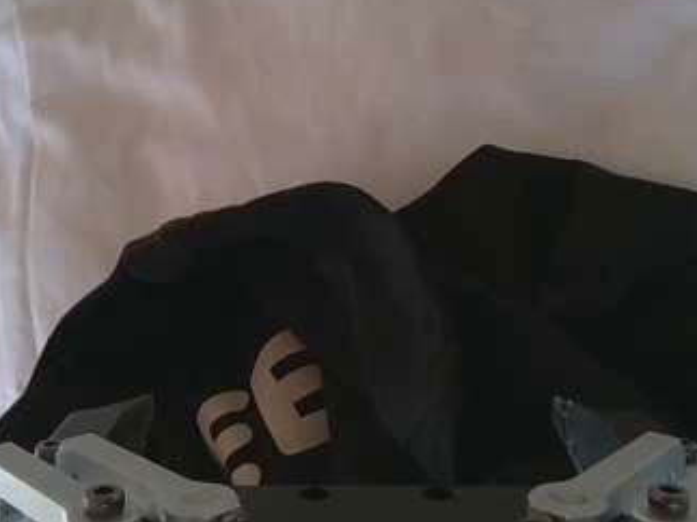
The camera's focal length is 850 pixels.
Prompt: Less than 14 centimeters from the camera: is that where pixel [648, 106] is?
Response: no

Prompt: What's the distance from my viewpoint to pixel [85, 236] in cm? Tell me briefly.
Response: Around 50.1 centimeters.

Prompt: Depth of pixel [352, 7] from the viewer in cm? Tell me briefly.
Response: Around 41.0 centimeters.

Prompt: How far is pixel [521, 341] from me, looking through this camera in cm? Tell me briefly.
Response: It's roughly 27.1 centimeters from the lens.

